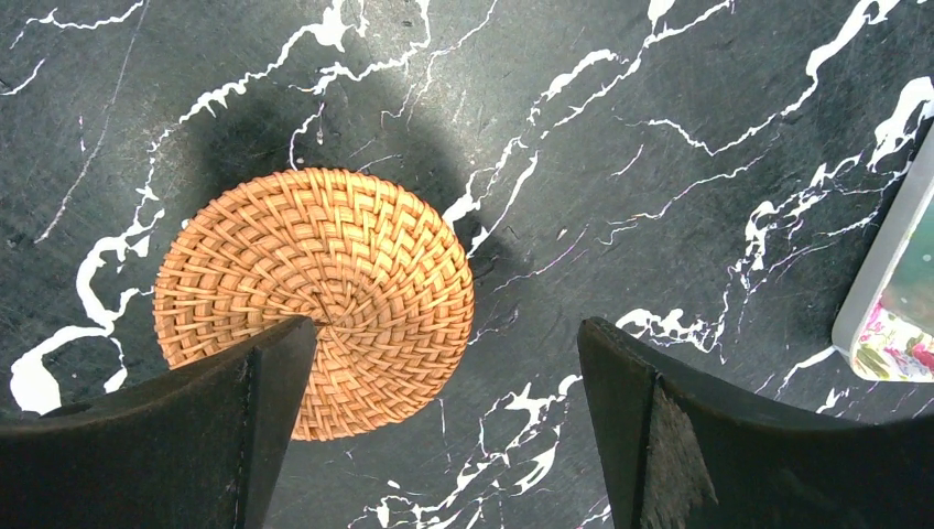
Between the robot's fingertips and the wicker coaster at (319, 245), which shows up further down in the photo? The robot's fingertips.
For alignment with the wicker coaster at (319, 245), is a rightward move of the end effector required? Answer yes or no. No.
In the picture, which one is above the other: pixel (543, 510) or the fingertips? The fingertips.
